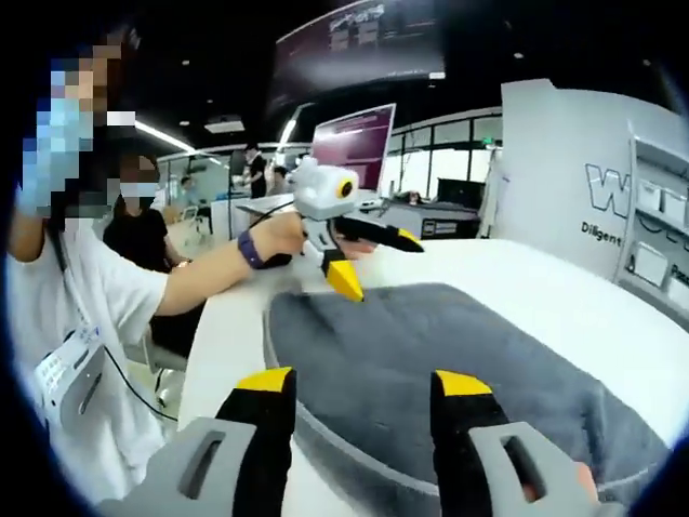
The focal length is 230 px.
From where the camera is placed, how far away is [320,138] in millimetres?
680

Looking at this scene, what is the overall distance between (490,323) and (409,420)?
0.204 meters

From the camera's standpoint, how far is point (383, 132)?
18.63 inches

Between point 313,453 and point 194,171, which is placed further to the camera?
point 194,171

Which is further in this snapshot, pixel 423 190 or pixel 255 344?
pixel 423 190

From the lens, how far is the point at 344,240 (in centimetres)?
35.3

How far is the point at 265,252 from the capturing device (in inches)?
13.48

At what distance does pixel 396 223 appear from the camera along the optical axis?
8.261ft

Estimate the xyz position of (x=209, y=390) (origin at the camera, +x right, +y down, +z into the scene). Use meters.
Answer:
(-0.129, 0.121, 0.160)

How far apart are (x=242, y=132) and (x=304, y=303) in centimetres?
624.0

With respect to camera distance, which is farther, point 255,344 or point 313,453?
point 255,344

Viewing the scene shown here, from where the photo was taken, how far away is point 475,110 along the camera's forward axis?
2.772m

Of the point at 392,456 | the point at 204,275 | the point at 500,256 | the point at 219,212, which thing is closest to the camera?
the point at 392,456

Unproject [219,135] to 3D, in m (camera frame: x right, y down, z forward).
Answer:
(-3.317, -3.235, 4.709)

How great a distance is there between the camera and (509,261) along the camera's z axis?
0.580m

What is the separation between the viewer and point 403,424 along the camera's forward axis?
138mm

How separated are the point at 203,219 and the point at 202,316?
15.026 ft

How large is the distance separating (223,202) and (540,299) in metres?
3.993

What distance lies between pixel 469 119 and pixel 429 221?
2536mm

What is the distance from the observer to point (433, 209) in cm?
215.1

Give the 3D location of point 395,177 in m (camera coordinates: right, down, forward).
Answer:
(1.228, -1.996, 5.301)

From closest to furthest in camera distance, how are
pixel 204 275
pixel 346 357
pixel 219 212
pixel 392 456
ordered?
pixel 392 456
pixel 346 357
pixel 204 275
pixel 219 212

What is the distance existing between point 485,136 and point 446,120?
980 mm
